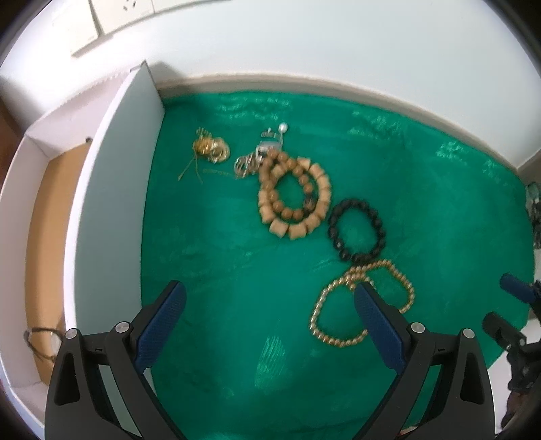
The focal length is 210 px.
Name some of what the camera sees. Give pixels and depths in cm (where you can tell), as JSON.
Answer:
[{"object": "gold bead necklace", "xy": [353, 277]}, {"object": "white box", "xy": [112, 190], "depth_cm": 14.7}, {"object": "black bead bracelet", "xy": [357, 230]}, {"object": "green cloth", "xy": [237, 271], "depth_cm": 19.6}]

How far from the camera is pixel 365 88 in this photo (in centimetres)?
23.9

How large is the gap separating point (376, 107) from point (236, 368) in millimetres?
379

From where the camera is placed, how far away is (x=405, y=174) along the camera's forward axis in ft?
0.81

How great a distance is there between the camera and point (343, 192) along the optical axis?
23.0 centimetres

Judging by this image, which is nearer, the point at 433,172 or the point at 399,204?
the point at 399,204

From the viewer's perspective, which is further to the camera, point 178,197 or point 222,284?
point 178,197

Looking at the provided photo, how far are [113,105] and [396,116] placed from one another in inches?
14.76

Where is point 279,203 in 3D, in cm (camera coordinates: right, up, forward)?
(1.1, 2.1, 20.9)

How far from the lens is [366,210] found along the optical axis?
0.22m

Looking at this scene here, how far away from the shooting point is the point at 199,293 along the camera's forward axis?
18.6cm

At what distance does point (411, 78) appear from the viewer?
20.0 cm

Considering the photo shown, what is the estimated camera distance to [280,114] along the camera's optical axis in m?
0.25

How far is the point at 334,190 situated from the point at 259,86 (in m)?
0.17

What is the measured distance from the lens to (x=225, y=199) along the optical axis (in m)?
0.22

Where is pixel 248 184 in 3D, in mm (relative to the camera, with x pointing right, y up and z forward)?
(-22, 43, 226)

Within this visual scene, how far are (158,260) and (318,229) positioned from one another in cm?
17.1

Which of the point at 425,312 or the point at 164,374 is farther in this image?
the point at 425,312
